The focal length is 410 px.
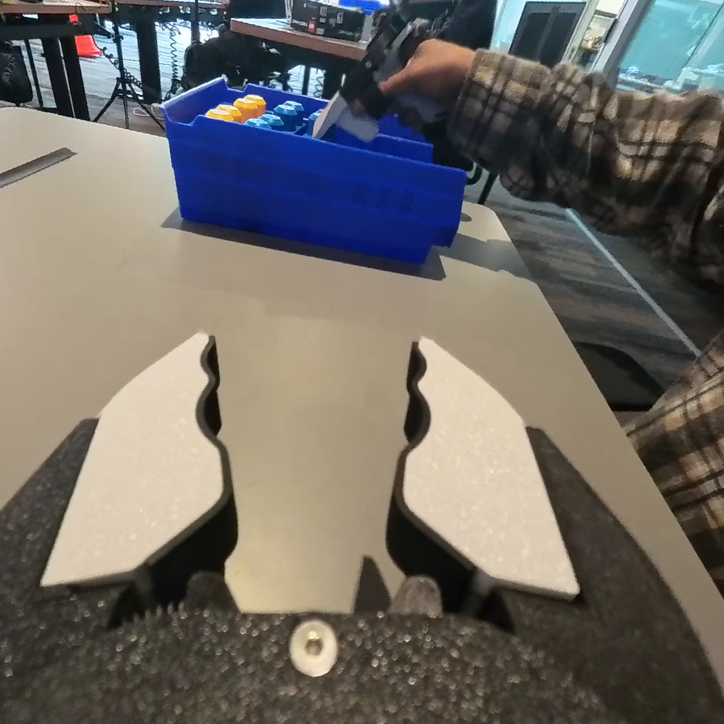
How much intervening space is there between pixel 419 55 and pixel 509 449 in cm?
46.1

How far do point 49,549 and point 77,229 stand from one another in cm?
39.6

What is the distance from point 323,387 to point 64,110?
11.222 ft

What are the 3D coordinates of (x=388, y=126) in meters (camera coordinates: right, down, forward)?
(0.029, -0.307, 0.542)

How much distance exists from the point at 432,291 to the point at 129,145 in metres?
0.48

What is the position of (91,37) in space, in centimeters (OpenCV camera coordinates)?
(-292.9, -347.3, 410.3)

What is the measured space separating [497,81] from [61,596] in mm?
492

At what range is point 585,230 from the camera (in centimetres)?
328.1

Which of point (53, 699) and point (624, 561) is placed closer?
point (53, 699)

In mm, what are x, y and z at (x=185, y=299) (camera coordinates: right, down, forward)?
(-144, -50, 312)

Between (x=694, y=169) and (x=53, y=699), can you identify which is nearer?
(x=53, y=699)

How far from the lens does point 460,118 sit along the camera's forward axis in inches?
16.65

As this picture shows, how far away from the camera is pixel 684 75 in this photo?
293.4 cm

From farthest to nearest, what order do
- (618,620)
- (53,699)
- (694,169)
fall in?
(694,169)
(618,620)
(53,699)

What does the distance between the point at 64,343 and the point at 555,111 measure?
46.6 cm

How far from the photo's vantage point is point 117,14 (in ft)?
8.07

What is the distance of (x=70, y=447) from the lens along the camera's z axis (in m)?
0.07

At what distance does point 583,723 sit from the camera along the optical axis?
4.6 cm

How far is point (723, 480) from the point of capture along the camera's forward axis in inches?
11.47

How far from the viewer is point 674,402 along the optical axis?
34.2 cm

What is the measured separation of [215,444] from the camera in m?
0.08

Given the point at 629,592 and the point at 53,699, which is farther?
the point at 629,592

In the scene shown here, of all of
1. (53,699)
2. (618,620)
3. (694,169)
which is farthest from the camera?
(694,169)
